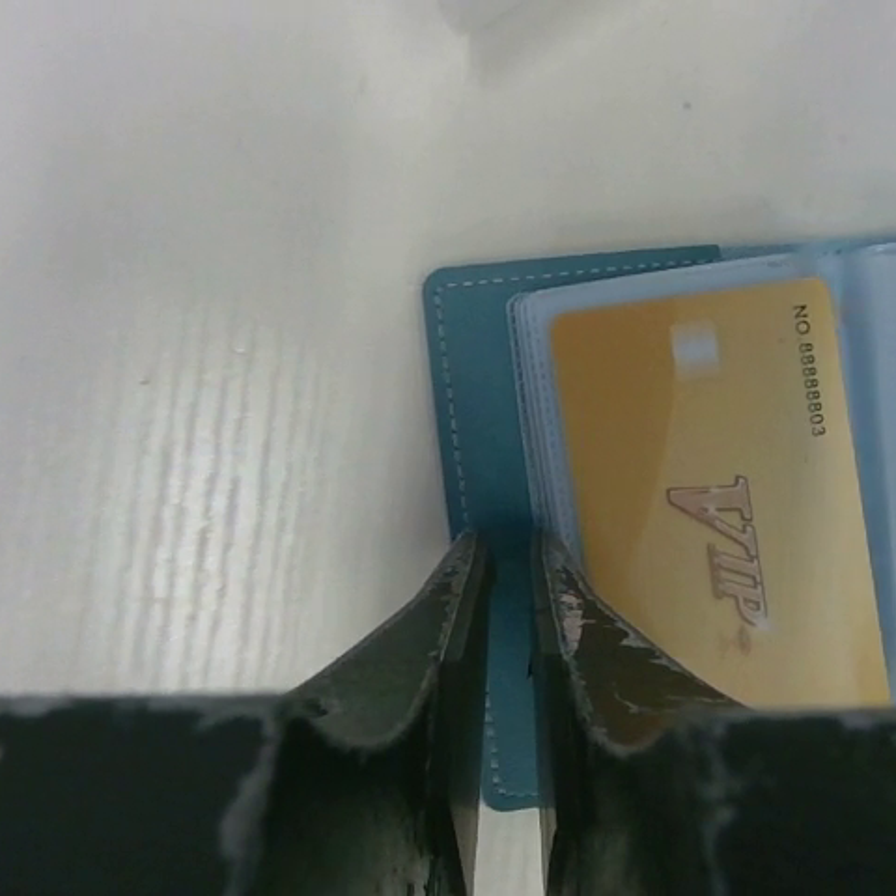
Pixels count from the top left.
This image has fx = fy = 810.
(1) Does the gold card @ 700,391 fall inside the right half of the frame?
Solution: yes
(2) On which side should I place a label so it stays clear of the gold card @ 700,391, right or left?
Solution: left
